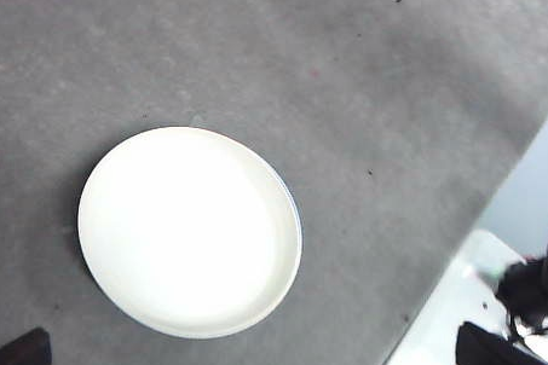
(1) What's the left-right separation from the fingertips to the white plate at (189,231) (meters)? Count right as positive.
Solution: -0.063
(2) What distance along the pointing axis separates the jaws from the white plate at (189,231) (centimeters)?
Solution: 36.7
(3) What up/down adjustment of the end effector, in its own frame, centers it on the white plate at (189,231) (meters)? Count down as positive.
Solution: 0.128
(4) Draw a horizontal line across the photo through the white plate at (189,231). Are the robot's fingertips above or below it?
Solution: below
